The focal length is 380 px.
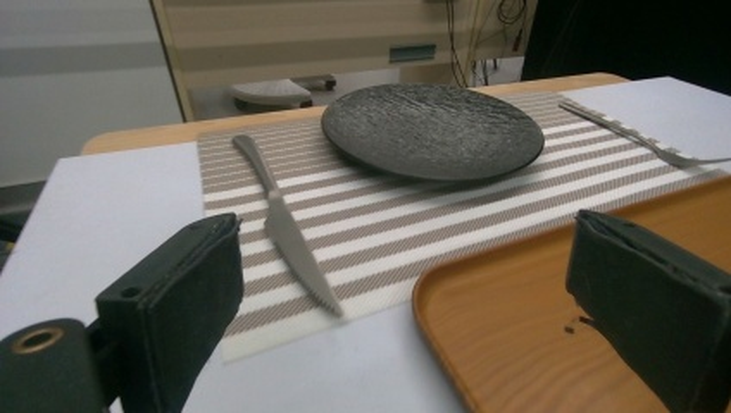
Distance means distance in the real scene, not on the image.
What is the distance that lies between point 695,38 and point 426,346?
133.2 centimetres

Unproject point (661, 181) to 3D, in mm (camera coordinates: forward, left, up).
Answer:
(328, -261, 22)

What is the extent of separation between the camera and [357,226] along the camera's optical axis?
10.38 inches

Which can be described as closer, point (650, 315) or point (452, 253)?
point (650, 315)

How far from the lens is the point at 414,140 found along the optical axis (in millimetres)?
355

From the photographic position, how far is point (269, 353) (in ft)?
0.604

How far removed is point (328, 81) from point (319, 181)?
77.08 inches

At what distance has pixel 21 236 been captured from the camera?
0.805ft

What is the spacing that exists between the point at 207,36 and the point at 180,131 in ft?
3.156

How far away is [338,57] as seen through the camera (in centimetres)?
142.8

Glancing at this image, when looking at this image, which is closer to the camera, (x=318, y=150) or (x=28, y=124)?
(x=318, y=150)

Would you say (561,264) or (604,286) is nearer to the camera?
(604,286)

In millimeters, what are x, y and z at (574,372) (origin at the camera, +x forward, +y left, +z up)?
(177, -99, -80)

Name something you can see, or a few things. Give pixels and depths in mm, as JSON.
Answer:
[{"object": "knife", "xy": [288, 233], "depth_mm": 253}]

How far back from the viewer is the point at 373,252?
24.4cm

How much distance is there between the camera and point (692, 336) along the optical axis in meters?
0.064

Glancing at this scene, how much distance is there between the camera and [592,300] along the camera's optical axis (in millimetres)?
87

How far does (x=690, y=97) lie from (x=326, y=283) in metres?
0.584
